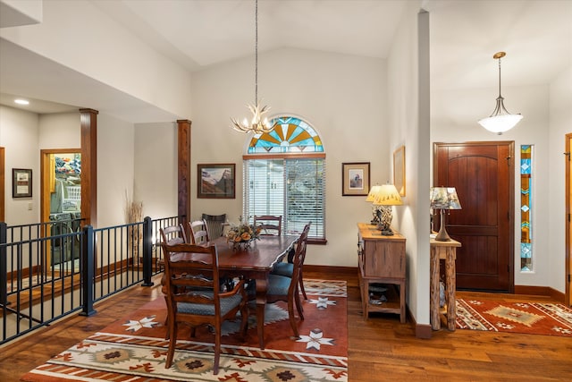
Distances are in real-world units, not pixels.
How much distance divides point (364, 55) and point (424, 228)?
3.32 metres

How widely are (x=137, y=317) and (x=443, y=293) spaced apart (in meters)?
3.34

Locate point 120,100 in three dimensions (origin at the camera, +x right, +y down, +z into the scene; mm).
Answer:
(-2328, -1268, 4387)

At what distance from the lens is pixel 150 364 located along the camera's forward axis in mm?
2520

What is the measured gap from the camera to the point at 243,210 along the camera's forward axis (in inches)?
221

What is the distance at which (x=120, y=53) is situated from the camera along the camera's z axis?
3.96 meters

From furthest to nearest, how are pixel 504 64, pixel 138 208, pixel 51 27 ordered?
pixel 138 208 > pixel 504 64 > pixel 51 27

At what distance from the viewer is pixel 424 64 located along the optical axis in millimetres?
2973

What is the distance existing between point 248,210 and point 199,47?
277 cm

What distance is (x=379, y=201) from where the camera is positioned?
139 inches

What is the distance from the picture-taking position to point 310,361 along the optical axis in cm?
257

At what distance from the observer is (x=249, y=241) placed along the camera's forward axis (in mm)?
3285

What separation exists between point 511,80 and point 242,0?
11.8 ft

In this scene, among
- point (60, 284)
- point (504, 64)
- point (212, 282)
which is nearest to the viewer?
point (212, 282)

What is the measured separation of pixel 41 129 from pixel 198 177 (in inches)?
116

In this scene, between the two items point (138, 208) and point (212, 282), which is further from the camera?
point (138, 208)

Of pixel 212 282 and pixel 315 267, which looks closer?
pixel 212 282

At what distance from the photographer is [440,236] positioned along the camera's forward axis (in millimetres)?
3293

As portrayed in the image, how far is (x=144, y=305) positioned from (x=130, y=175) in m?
2.87

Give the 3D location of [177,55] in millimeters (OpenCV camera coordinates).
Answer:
(-1742, -2165, 5012)

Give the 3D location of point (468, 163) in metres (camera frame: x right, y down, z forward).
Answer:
(2.56, -0.39, 4.38)

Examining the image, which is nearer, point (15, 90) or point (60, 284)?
point (15, 90)

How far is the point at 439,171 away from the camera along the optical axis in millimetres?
4422
